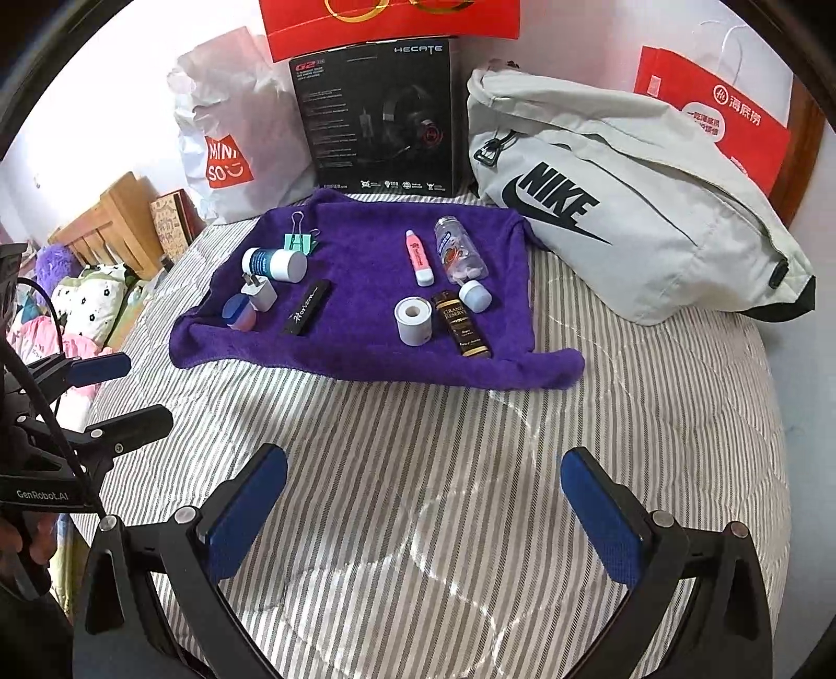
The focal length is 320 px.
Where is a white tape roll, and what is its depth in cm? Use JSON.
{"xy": [413, 312], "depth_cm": 26.7}
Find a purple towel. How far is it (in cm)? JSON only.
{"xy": [361, 279], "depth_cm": 32.6}
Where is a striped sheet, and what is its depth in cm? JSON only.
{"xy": [422, 543], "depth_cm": 19.3}
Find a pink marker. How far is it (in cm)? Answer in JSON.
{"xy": [419, 260], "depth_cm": 31.8}
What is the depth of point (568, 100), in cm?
22.1
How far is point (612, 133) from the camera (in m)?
0.218
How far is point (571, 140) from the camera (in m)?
0.252
